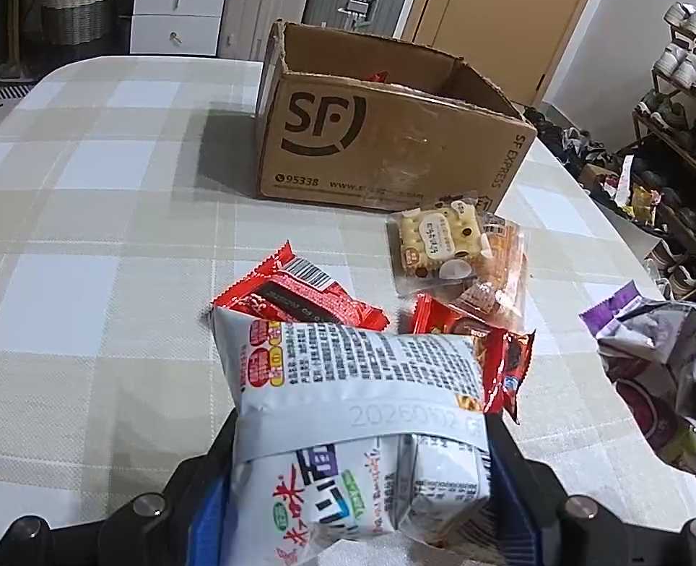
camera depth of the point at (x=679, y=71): 1.190 meters
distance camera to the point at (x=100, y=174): 0.308 meters
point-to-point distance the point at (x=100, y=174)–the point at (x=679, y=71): 1.826 meters
